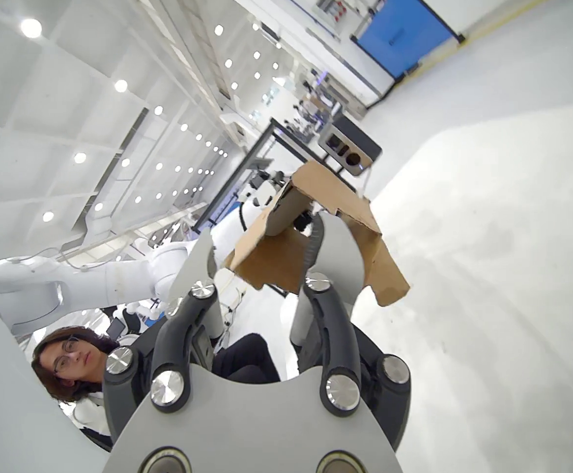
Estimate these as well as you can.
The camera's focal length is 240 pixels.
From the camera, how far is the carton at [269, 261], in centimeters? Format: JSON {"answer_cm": 20.6}
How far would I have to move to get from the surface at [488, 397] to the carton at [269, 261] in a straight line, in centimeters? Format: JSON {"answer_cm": 22.2}
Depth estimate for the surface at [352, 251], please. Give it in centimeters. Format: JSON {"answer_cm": 10.5}
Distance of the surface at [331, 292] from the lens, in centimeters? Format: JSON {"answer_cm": 8.8}
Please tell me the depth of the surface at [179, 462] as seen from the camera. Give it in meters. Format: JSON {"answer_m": 0.045}
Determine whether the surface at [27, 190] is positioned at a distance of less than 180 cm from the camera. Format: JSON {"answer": false}
